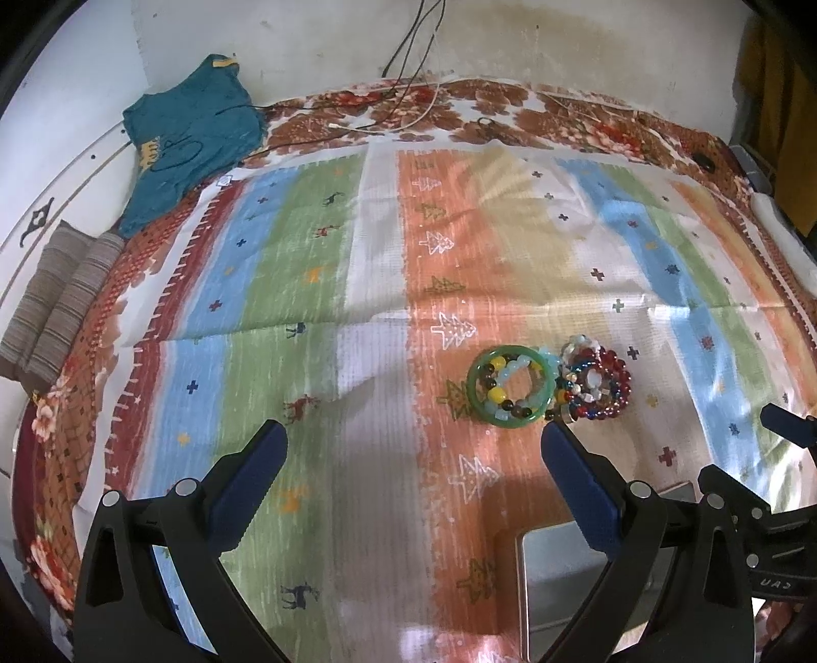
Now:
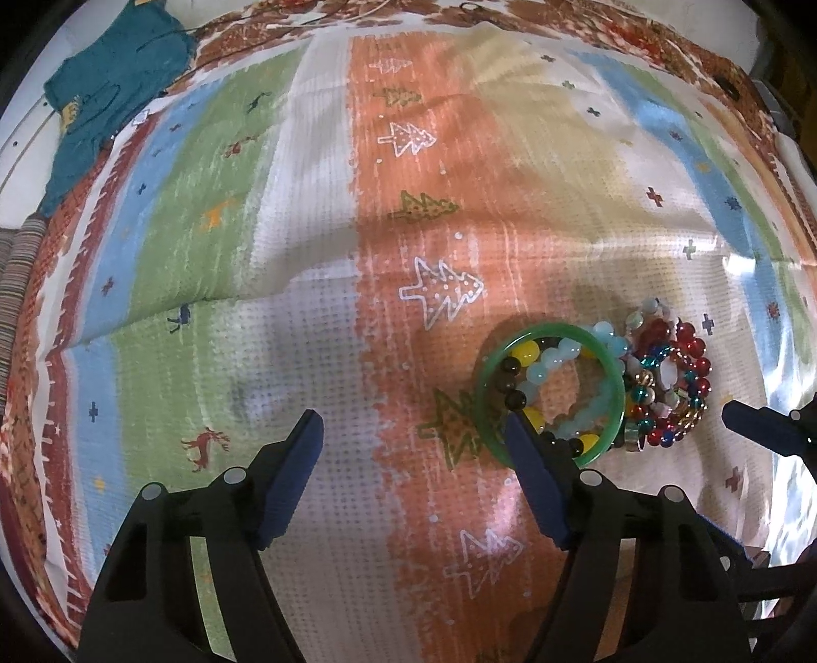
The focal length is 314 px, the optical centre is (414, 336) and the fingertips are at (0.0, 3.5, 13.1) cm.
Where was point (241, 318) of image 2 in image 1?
[343, 332]
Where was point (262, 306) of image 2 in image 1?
[355, 327]
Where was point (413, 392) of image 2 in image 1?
[435, 379]
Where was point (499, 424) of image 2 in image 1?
[483, 401]
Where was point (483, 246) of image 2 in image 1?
[476, 307]
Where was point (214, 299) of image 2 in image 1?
[321, 322]
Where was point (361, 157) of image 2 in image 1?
[409, 253]
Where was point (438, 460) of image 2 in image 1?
[447, 415]
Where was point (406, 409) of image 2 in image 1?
[431, 387]
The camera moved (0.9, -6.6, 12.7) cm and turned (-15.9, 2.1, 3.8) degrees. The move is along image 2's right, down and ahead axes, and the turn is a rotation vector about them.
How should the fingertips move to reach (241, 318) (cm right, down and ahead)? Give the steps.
In image 1: (343, 332)
Lens distortion: too large to triangulate
Depth by eye ~ 14.3 cm
Right of the camera ~ -8.8 cm
Down from the camera ~ -0.9 cm
Offset = (right, down, depth) - fingertips = (-8.8, -0.9, 14.3) - (0.0, 3.5, 13.1) = (-8.8, -4.4, 1.2) cm
Between the fingers? no
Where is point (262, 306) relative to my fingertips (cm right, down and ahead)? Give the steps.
In image 1: (355, 327)
Lens distortion: too large to triangulate
Depth by eye ~ 14.5 cm
Right of the camera ~ -7.7 cm
Down from the camera ~ -1.5 cm
Offset = (right, down, depth) - fingertips = (-7.7, -1.5, 14.5) - (0.0, 3.5, 13.1) = (-7.7, -5.0, 1.4) cm
Between the fingers? no
